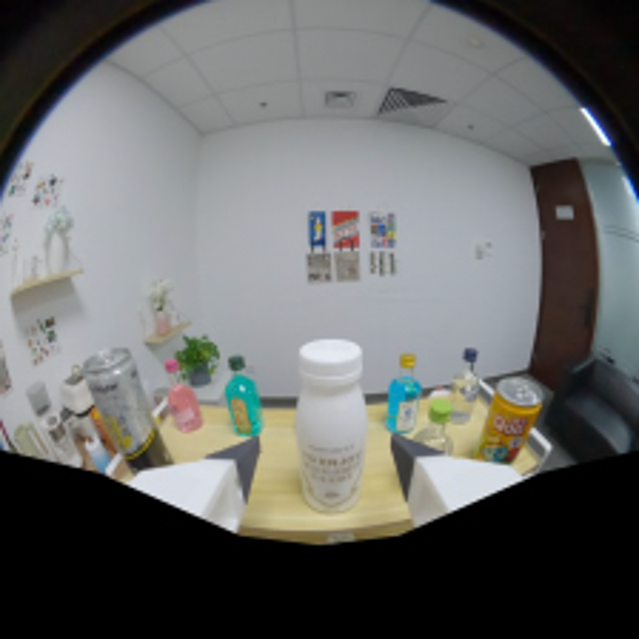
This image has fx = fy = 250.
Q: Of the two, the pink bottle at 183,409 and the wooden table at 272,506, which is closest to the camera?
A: wooden table
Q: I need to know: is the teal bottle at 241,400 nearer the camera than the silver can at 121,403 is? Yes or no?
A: no
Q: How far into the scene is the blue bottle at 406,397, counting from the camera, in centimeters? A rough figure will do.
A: 26
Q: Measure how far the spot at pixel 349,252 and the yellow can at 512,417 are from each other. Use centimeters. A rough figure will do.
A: 186
